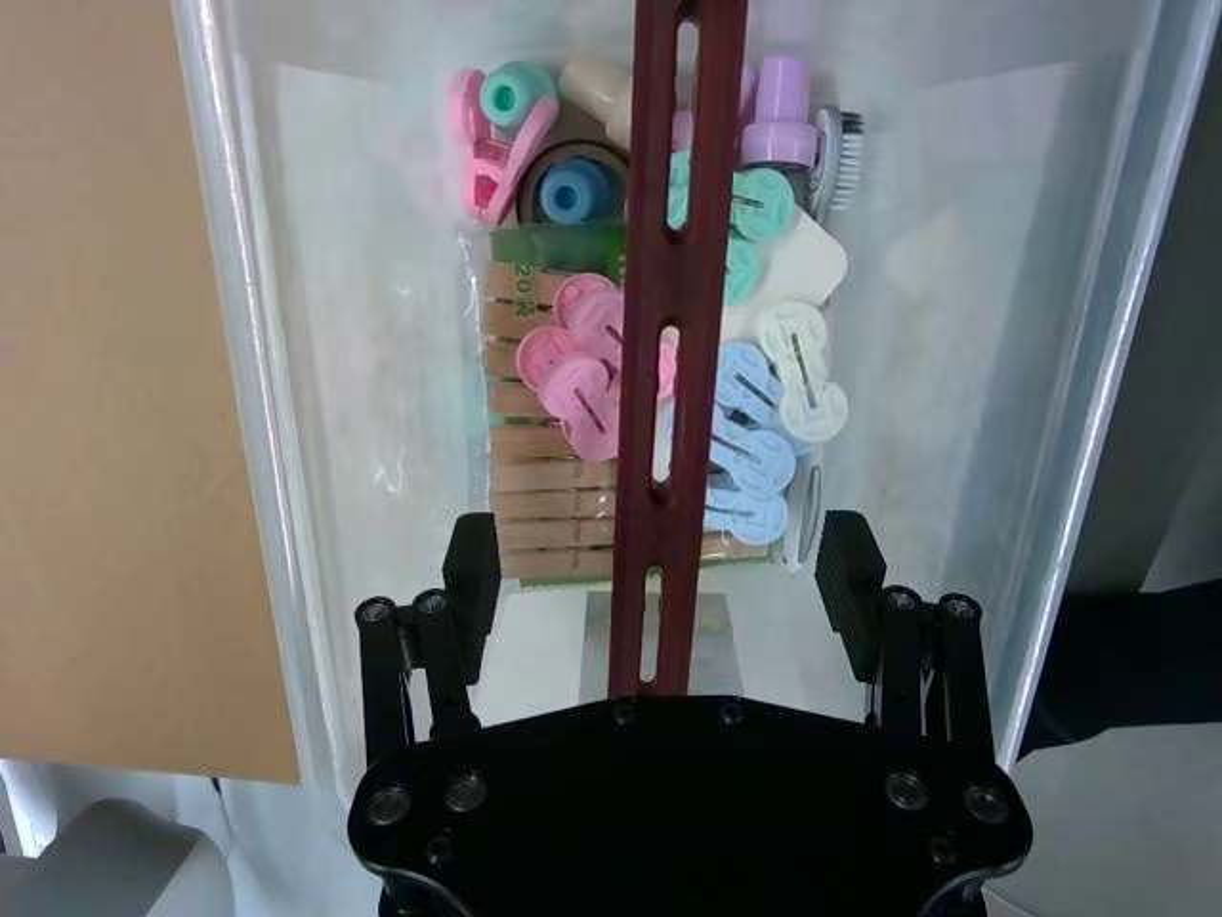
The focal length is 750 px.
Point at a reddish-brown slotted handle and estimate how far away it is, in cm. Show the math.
Location: (676, 268)
Opposite edges: (625, 345), (717, 349)
Apparent size = sqrt((717 - 625)^2 + (349 - 345)^2) = 92 px
Actual size ≈ 1.9 cm
Depth = focal length * actual size / apparent size = 750 * 1.9 / 92 = 15.5 cm
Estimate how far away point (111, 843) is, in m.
0.50
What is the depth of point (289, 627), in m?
0.20
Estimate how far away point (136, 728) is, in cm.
46.3
